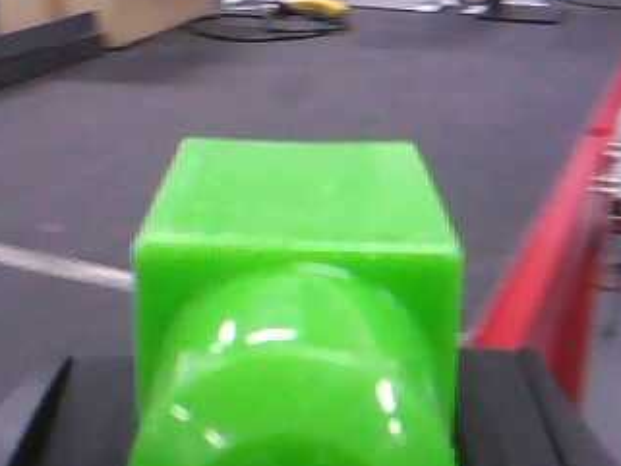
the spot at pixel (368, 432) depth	0.083 m
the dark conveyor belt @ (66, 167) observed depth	1.108 m
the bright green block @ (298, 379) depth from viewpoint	0.083 m
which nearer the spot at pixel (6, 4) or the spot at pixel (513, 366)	the spot at pixel (513, 366)
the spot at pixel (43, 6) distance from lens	1.434 m
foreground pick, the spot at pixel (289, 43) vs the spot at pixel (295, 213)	the spot at pixel (295, 213)
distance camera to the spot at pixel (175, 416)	0.084 m
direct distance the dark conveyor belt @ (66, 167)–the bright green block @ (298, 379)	1.068 m
